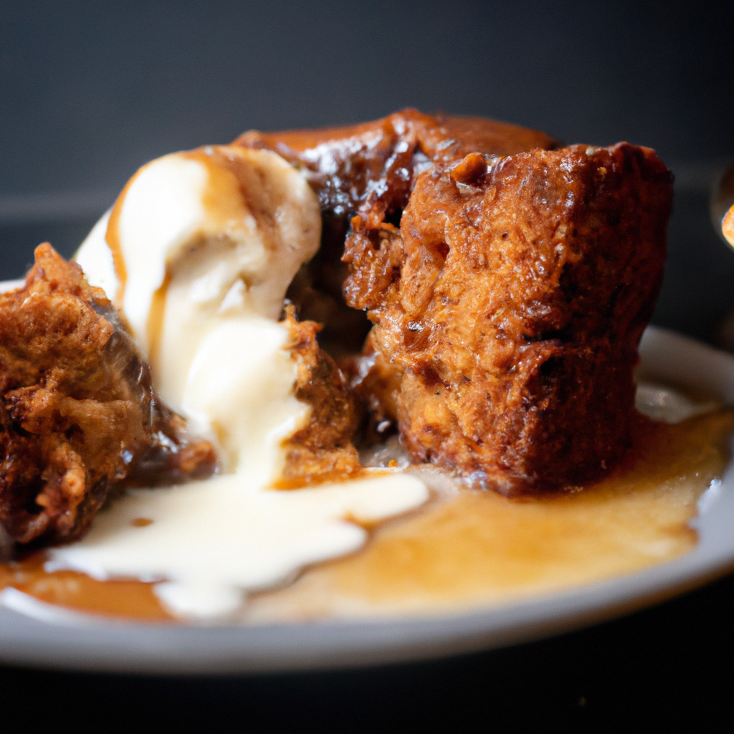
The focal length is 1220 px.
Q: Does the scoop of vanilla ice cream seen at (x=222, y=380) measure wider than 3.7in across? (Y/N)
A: N
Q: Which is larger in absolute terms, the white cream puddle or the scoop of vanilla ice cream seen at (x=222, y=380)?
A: That's the scoop of vanilla ice cream.
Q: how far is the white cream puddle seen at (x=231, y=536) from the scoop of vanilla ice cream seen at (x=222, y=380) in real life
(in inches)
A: They're about 1.3in apart.
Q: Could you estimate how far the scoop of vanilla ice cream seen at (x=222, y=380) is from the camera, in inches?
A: 8.6in, roughly.
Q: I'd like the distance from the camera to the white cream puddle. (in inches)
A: The depth is 7.6in.
